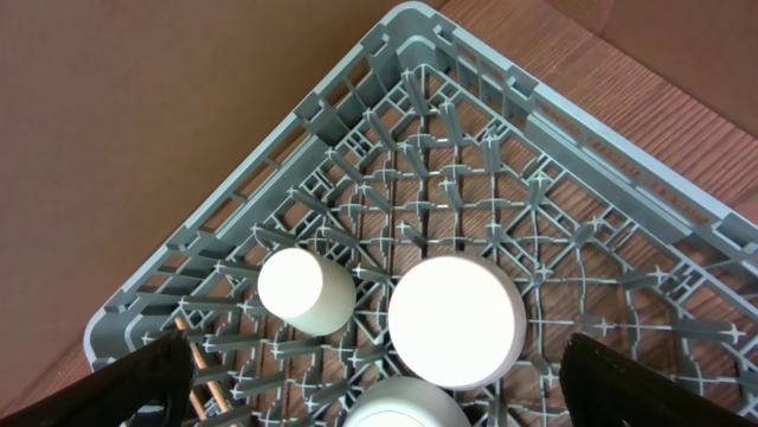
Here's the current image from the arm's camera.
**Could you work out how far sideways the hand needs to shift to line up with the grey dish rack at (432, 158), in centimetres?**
Probably 6.0 centimetres to the right.

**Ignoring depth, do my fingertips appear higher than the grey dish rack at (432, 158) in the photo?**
No.

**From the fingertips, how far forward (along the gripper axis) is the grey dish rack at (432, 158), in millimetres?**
334 millimetres more.

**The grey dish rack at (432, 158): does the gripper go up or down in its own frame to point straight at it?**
Move the gripper down.

